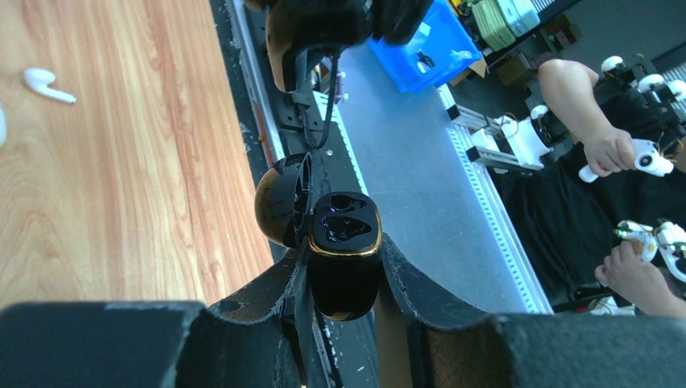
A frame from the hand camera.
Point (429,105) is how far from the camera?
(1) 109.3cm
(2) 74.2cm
2
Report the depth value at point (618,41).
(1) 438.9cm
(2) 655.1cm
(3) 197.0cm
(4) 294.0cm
1
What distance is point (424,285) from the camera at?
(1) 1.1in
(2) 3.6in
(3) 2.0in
2
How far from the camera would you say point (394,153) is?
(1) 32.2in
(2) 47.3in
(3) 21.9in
3
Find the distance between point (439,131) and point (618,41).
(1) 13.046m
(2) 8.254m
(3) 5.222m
3
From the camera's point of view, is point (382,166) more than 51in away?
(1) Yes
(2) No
2
